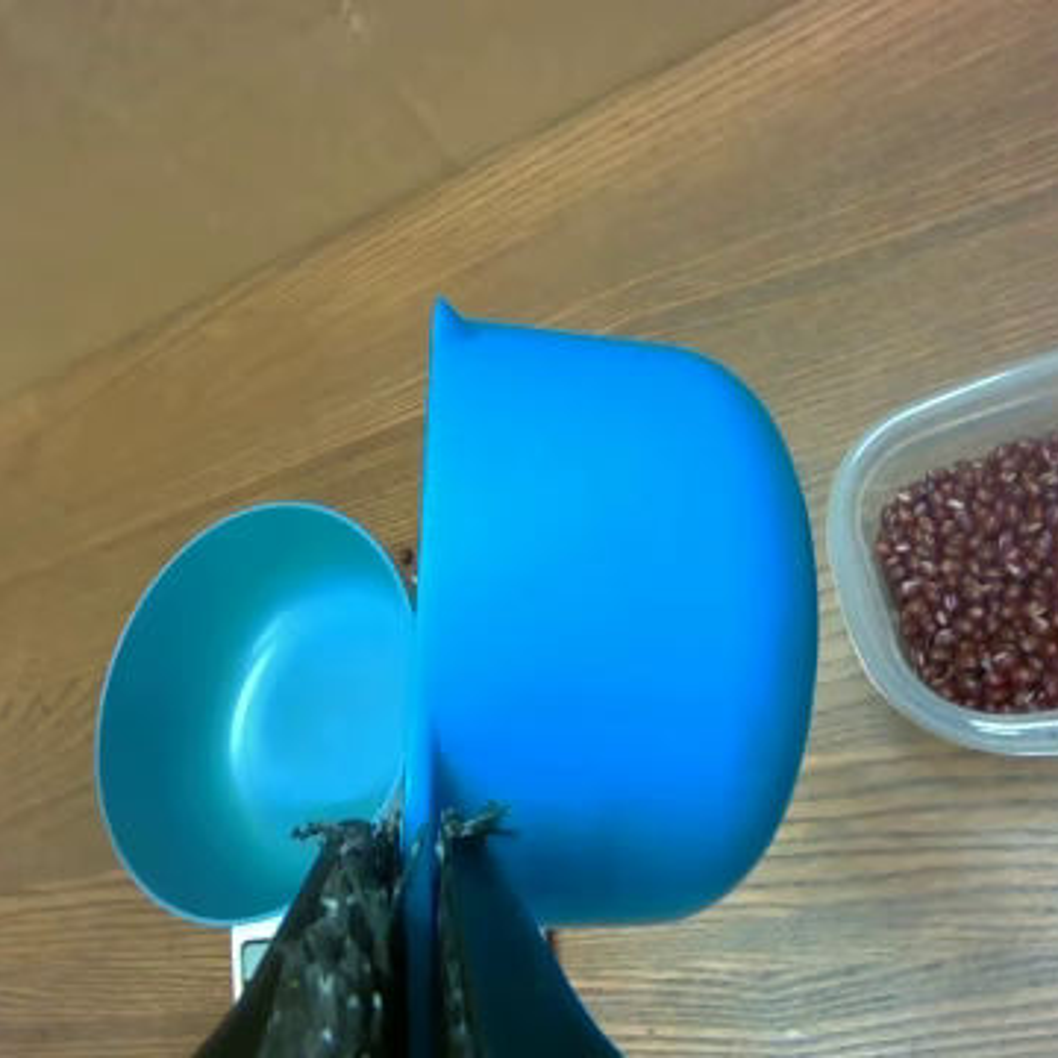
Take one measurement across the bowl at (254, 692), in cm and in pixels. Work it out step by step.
Physical size ≈ 16.6 cm
Edges: (234, 923), (270, 507)
Size in the image = √((270 - 234)² + (923 - 507)²) = 418 px
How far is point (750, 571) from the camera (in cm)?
10.1
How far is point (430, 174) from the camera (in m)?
0.575
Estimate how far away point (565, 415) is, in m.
0.105
